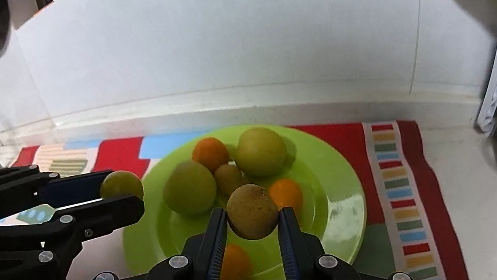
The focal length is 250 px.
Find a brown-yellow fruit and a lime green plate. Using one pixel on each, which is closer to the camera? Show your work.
Brown-yellow fruit: at (251, 211), depth: about 11.1 cm
Lime green plate: at (332, 193), depth: about 21.1 cm
Compare the depths: 11.1 < 21.1
Closer to the camera: brown-yellow fruit
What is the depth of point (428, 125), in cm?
27.4
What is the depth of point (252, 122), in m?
0.305
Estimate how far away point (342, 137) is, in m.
0.270
